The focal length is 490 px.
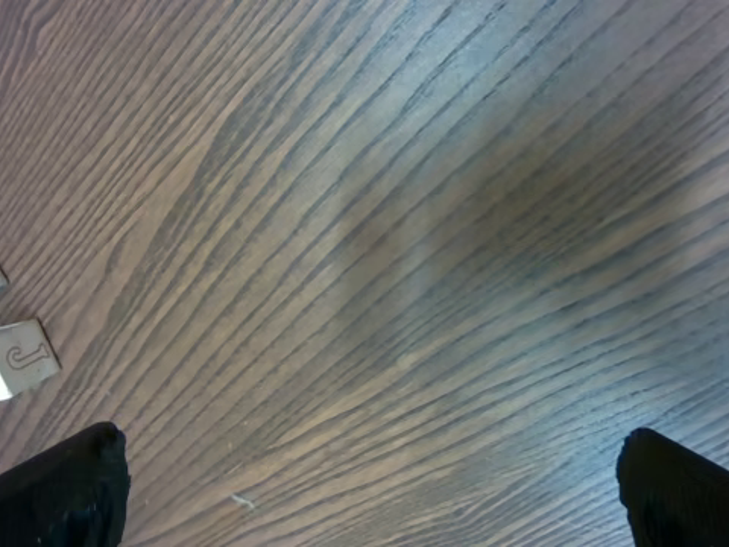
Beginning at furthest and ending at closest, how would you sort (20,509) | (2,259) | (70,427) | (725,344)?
(70,427) > (2,259) > (725,344) > (20,509)

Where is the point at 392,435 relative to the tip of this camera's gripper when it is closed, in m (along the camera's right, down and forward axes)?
(0.009, 0.038, 0.124)

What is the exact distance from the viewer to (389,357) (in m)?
0.21

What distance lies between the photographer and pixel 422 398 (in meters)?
0.21

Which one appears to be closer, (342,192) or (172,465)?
(342,192)

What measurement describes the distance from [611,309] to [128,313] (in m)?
0.21

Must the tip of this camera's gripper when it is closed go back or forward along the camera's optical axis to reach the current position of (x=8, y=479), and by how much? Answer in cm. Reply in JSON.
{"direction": "back", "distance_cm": 2.3}

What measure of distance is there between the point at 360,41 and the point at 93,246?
0.16 metres

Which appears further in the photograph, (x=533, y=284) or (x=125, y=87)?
(x=125, y=87)

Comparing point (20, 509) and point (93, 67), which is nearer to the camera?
point (20, 509)

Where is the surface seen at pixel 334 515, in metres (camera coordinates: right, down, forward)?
(-0.014, 0.120, 0.244)

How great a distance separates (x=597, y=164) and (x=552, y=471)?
0.13 metres

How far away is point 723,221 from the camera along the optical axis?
6.11 inches

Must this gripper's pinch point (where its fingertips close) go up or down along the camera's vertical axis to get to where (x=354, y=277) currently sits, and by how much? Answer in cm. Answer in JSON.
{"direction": "up", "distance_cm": 3.3}

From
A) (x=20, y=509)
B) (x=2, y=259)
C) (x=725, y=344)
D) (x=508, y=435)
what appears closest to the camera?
(x=20, y=509)

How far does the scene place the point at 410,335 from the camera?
0.20 m

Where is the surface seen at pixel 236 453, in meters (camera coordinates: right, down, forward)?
(-0.064, 0.090, 0.250)

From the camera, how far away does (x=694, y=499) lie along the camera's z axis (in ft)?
0.23

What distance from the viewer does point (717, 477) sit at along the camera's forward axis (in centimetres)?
6.9

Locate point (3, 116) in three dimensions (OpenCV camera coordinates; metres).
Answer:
(-0.163, -0.071, 0.228)

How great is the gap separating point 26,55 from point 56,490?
0.21 m

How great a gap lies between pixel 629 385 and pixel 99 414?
261 mm

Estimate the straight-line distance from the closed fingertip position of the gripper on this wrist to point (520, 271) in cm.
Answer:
10.7

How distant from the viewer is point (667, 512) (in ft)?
0.26

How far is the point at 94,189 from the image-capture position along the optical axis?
225 millimetres

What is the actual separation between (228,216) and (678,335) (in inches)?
7.05

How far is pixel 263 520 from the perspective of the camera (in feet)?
0.85
